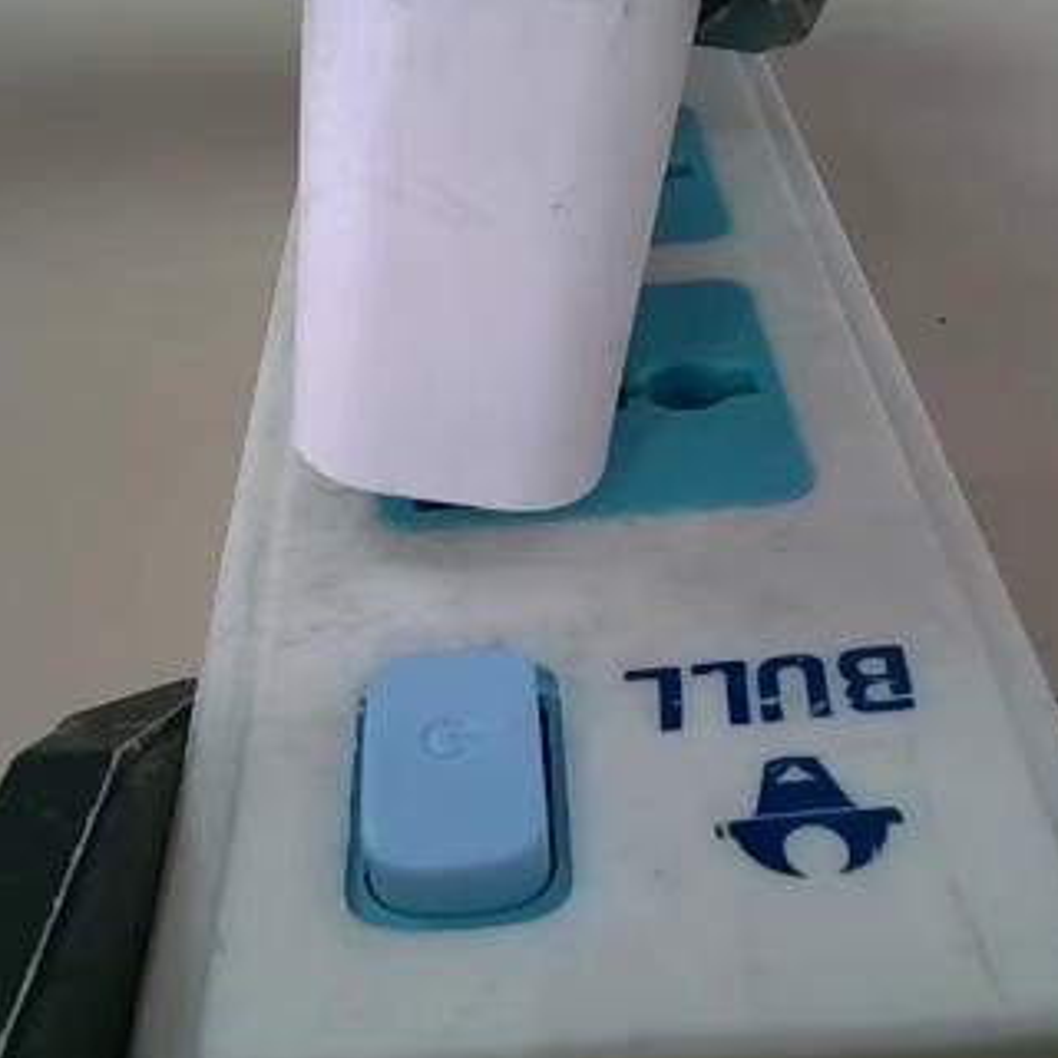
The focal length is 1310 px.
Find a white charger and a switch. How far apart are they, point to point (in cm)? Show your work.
White charger: pixel (477, 173), depth ≈ 8.0 cm
Switch: pixel (447, 781), depth ≈ 7.5 cm
Offset across the image ≈ 3.7 cm
Depth offset = 8.0 - 7.5 = 0.5 cm
Straight-line distance = sqrt(offset across the image^2 + depth offset^2) = sqrt(3.7^2 + 0.5^2) = 3.7 cm
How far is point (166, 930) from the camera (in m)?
0.073
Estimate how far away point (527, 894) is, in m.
0.073
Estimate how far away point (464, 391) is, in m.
0.087
